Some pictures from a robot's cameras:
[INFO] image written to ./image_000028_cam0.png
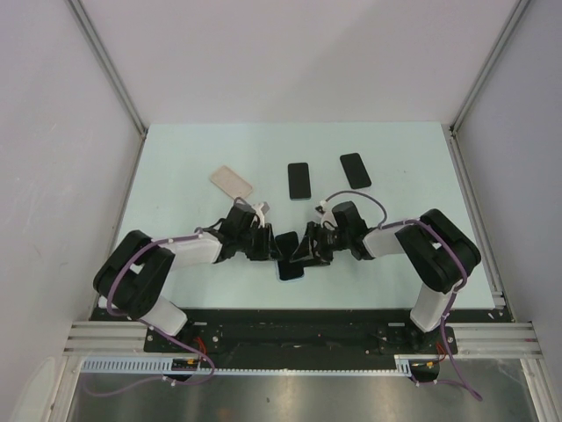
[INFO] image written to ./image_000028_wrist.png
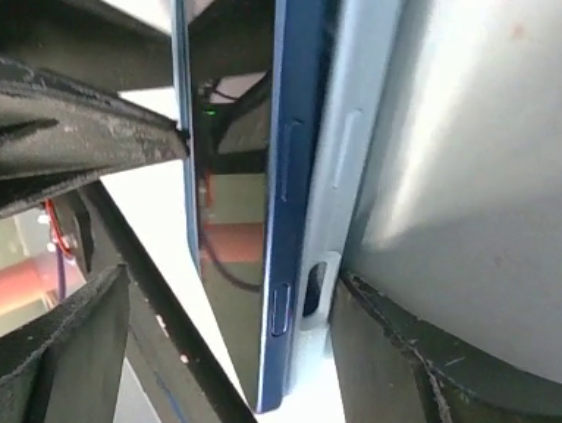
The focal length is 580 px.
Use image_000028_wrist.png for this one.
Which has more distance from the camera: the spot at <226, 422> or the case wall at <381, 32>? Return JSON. {"estimate": "spot at <226, 422>"}
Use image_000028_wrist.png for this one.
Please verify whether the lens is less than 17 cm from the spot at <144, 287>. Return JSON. {"estimate": false}
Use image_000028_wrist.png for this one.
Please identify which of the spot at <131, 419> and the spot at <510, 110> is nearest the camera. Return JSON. {"estimate": "spot at <510, 110>"}
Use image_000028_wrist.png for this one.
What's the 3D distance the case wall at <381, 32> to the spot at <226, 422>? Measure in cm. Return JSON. {"estimate_cm": 22.9}
